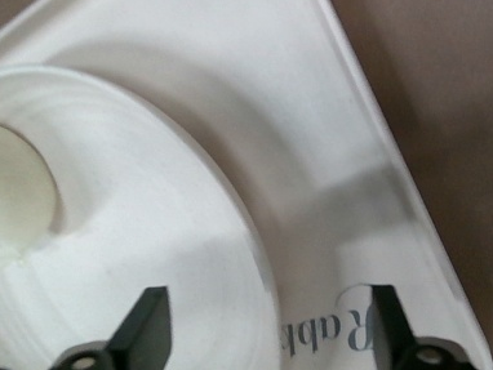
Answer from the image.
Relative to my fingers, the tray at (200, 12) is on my left.
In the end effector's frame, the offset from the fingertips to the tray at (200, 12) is 28 mm to the left, 99 mm up and 39 mm forward.
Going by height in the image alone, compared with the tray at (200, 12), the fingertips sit lower.
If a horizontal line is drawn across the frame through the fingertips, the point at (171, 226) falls above it.
